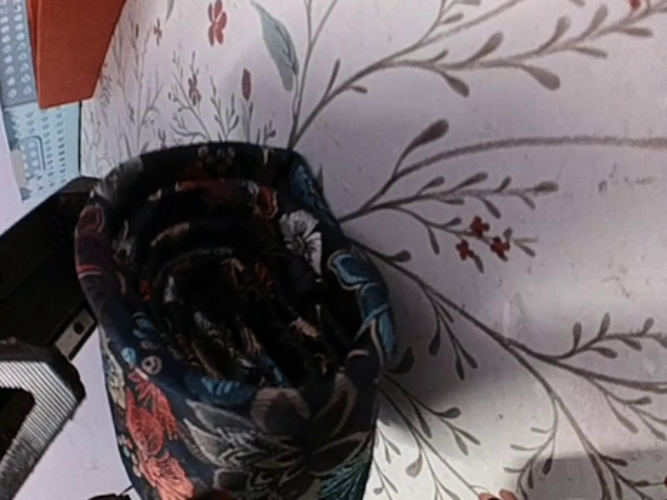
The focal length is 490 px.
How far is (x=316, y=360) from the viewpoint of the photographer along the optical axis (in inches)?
4.45

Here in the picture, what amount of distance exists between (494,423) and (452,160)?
5.5cm

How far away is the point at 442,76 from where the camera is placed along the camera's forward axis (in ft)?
0.272

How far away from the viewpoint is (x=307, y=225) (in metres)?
0.119

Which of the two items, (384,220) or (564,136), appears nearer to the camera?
(564,136)

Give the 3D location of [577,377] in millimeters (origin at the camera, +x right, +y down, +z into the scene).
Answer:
(42, 22, 75)

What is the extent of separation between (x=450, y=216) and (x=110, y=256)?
0.071 m

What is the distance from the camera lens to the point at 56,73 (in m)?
0.293

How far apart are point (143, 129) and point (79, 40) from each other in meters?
0.084

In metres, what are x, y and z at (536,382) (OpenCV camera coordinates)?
(0.038, 0.024, 0.083)

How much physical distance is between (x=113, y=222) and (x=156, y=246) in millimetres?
13

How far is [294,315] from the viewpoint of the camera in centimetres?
12.0

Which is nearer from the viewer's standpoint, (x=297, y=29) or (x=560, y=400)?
(x=560, y=400)

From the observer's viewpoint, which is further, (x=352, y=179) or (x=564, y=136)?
(x=352, y=179)

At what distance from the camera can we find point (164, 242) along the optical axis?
116mm

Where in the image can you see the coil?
[237,365]

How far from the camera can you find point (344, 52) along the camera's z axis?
4.04 inches

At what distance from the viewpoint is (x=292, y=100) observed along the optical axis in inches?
4.93
